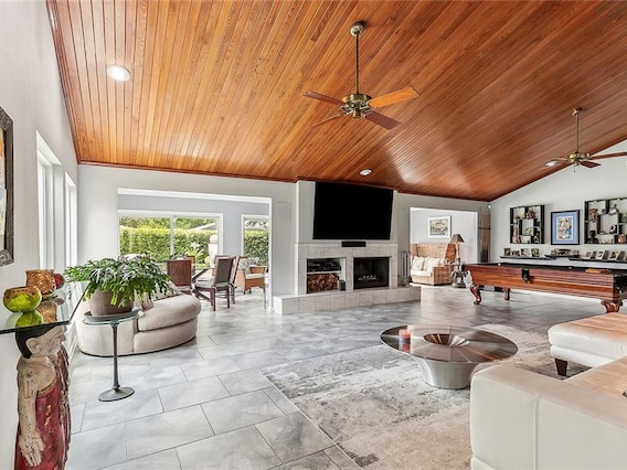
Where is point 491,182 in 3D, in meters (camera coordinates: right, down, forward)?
(4.16, -1.22, 8.18)

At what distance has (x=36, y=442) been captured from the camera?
1.45 m

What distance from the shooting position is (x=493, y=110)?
5.03m

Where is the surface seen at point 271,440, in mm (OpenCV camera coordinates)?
(-278, 1351, 2343)

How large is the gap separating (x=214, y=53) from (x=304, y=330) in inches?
144

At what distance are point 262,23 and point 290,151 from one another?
249 cm

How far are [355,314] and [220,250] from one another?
478 cm

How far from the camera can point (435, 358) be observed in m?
2.83

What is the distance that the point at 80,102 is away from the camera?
405 centimetres

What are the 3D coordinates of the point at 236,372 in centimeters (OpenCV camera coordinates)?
(-75, 135, 352)

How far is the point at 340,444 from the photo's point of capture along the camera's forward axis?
7.50 ft

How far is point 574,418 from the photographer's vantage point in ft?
4.39

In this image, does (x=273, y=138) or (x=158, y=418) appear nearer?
(x=158, y=418)

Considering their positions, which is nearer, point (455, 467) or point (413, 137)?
point (455, 467)

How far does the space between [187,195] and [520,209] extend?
7.83 metres

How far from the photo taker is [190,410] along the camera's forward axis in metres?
2.75

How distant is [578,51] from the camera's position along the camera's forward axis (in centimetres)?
395

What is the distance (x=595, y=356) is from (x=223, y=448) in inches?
122

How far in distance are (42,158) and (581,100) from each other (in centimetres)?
673

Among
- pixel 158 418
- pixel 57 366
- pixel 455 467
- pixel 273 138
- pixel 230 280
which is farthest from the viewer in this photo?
pixel 230 280

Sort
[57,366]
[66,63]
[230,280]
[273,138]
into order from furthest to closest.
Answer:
[230,280] → [273,138] → [66,63] → [57,366]

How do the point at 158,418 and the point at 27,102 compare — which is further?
the point at 158,418

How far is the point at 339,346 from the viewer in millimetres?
4321
